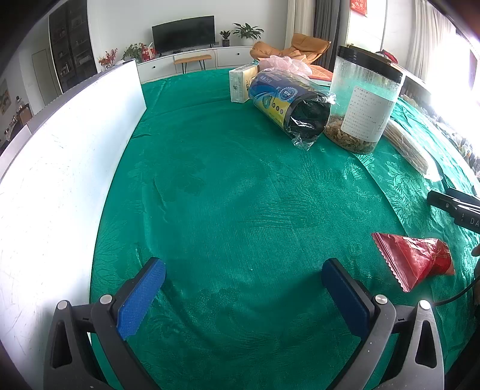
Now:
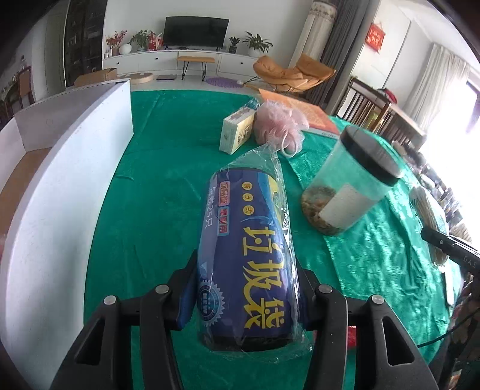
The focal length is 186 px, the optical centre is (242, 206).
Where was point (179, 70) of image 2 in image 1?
[179, 72]
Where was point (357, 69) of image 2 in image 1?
[351, 37]
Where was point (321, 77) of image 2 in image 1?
[318, 51]
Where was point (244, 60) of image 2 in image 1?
[240, 50]
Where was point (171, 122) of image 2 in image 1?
[181, 93]
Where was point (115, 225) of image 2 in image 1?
[134, 168]
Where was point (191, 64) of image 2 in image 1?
[189, 65]
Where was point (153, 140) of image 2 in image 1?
[166, 107]
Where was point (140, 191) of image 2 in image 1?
[158, 139]
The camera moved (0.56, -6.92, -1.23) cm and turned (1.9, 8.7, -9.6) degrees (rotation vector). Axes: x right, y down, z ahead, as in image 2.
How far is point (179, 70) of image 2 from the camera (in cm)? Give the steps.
Same point in image 1: (179, 72)
Lens distortion: too large to triangulate
Depth by eye ≈ 189.0 cm
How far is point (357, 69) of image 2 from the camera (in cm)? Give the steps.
Same point in image 1: (351, 37)
Lens distortion: too large to triangulate
Depth by eye ≈ 153.4 cm
